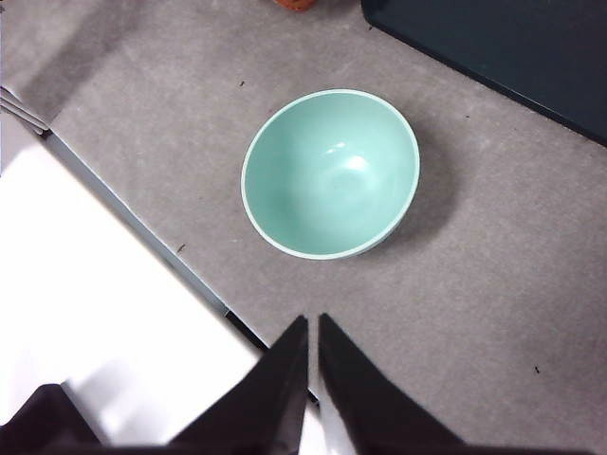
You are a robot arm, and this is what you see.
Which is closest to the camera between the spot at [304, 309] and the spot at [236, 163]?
The spot at [304, 309].
